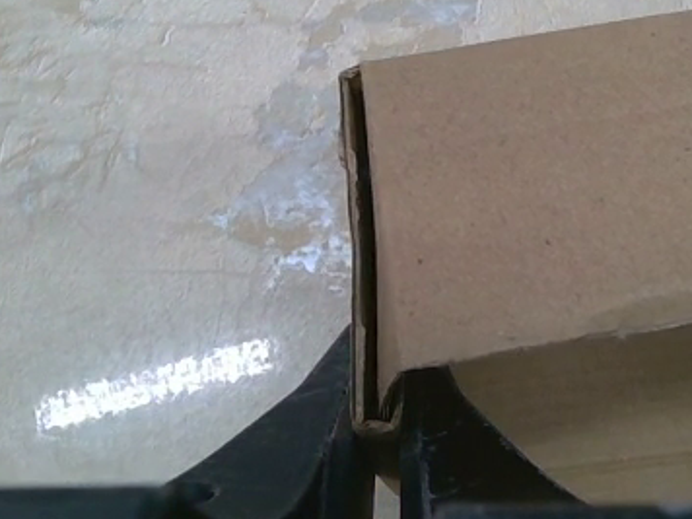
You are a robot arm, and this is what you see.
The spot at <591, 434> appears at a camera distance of 0.174 m.
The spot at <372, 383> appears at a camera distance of 0.094 m.
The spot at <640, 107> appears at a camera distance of 0.094 m.
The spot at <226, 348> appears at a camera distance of 0.194 m.
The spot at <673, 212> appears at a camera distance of 0.087 m.
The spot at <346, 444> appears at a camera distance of 0.098 m.
